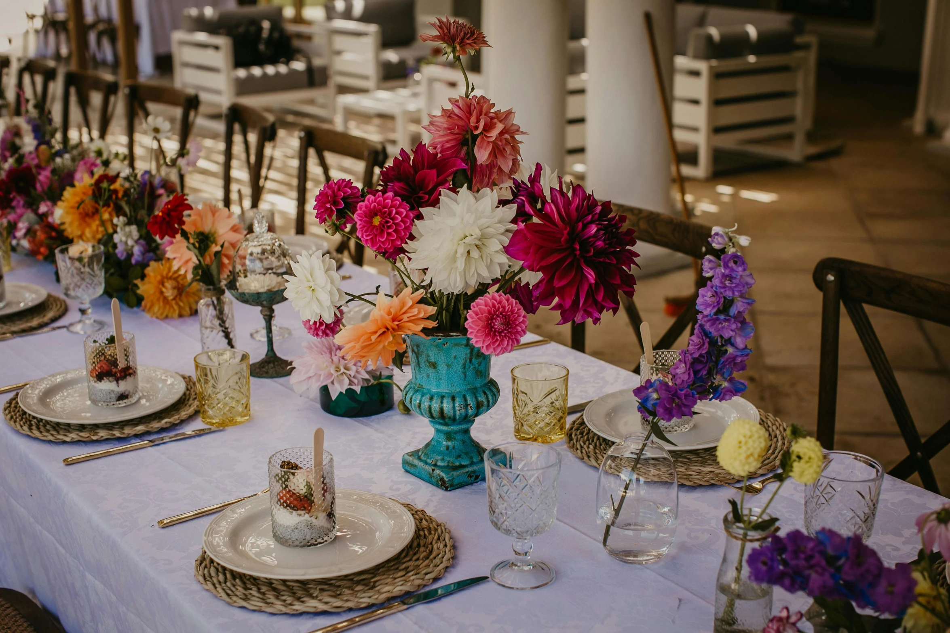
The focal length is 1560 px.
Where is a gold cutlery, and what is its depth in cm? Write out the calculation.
Position in the image: (139, 445)
Edge pixels: (63, 462), (222, 428)
Span in the image = sqrt((222 - 63)^2 + (462 - 428)^2) = 163 px
Physical span: about 23.7 cm
Distance from the camera = focal length * physical span / span in the image = 1560 * 23.7 / 163 = 226.8 cm
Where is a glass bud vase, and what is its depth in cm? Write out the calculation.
Position in the image: (638, 500)
Edge pixels: (636, 562), (638, 432)
Span in the image = sqrt((638 - 636)^2 + (562 - 432)^2) = 130 px
Physical span: about 16.4 cm
Distance from the camera = focal length * physical span / span in the image = 1560 * 16.4 / 130 = 196.8 cm
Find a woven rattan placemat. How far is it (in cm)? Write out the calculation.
Position in the image: (339, 588)
Edge pixels: (208, 590), (453, 556)
Span in the image = sqrt((453 - 208)^2 + (590 - 556)^2) = 247 px
Physical span: about 29.8 cm
Distance from the camera = focal length * physical span / span in the image = 1560 * 29.8 / 247 = 188.2 cm
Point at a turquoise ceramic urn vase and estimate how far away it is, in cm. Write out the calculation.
Position in the image: (448, 408)
Edge pixels: (448, 336), (448, 488)
Span in the image = 488 - 336 = 152 px
Physical span: about 20.5 cm
Distance from the camera = focal length * physical span / span in the image = 1560 * 20.5 / 152 = 210.4 cm
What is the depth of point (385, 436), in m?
2.321
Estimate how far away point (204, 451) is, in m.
2.266
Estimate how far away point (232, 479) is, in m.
2.171
